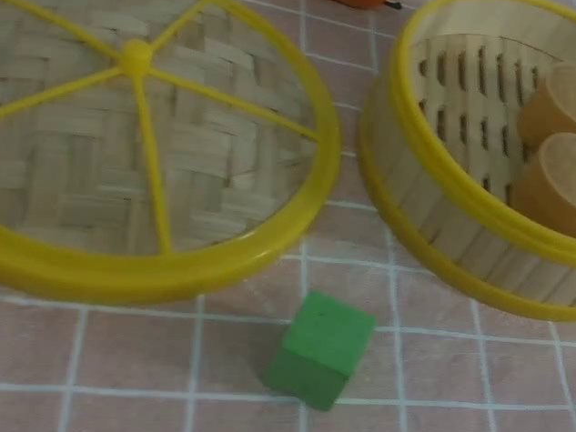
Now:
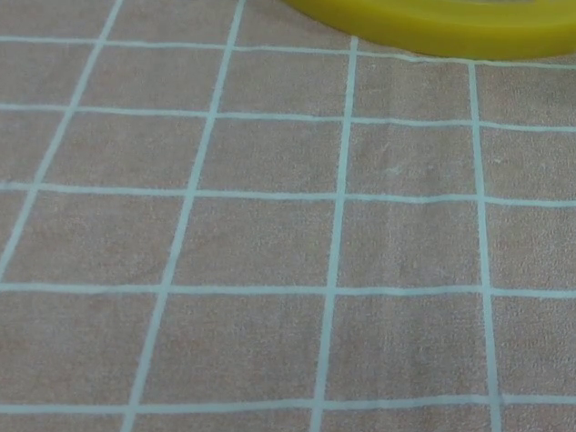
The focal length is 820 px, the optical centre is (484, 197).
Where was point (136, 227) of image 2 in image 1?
out of view
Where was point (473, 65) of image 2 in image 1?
[86, 312]
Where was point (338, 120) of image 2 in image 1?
out of view
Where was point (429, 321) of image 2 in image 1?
out of view
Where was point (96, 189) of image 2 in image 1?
out of view
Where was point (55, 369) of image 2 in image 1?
out of view
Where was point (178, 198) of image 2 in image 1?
out of view
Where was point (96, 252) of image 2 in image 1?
out of view
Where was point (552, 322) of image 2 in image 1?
out of view
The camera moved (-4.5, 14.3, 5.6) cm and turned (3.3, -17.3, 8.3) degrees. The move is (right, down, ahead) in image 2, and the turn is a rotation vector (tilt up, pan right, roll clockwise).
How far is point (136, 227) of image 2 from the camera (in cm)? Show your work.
Match in image 1: out of view, so can't triangulate
Depth by eye ≈ 26.0 cm
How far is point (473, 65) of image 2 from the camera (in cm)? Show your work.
Match in image 1: (86, 312)
Lens distortion: small
Corrected for the turn = (86, 312) rotated by (-3.3, 17.3, -8.3) degrees = (379, 383)
Disparity in y = 383 - 65 = 318 px
Pixels from centre = 383 - 197 = 186 px
Depth = (focal length × move down - pixels from centre × move ahead) / disparity = (820 × 14.3 - 186 × 5.6) / 318 = (11726 - 1041.6) / 318 = 10684.4 / 318 = 33.6 cm
